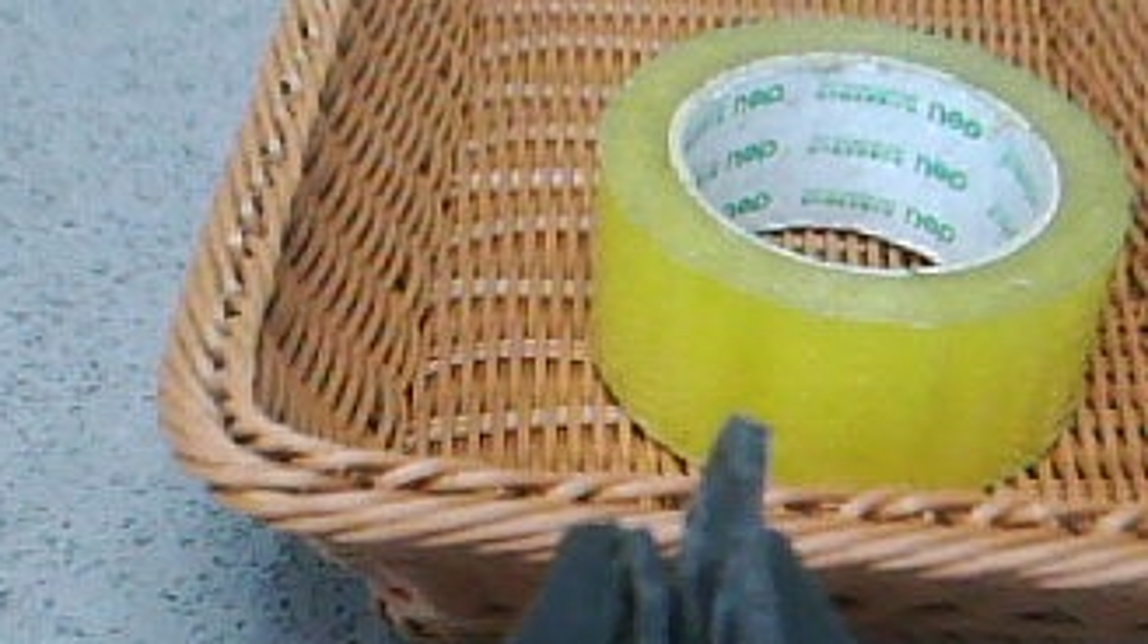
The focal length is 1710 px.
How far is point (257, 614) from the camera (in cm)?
32.8
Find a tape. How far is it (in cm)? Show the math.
Location: (936, 372)
Endpoints: (595, 244), (1113, 264)
Apparent span = √((1113 − 595)² + (264 − 244)²) = 518 px
Physical span ≈ 10.2 cm
Depth = focal length × physical span / apparent span = 1710 × 10.2 / 518 = 33.7 cm
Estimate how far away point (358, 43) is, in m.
0.39
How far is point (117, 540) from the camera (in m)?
0.34
